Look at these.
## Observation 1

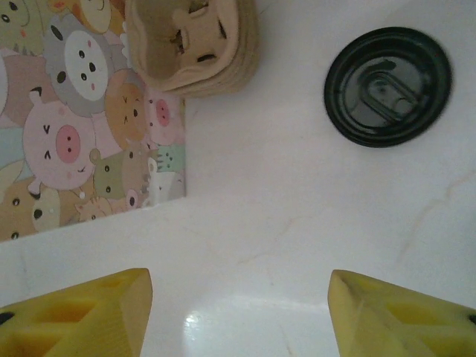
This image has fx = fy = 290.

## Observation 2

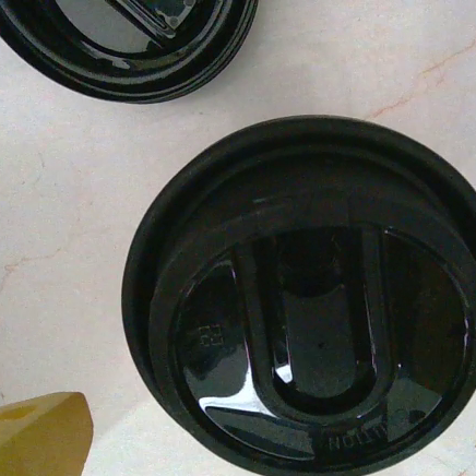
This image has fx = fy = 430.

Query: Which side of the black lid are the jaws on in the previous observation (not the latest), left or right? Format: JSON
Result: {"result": "left"}
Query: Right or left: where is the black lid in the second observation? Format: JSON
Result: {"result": "right"}
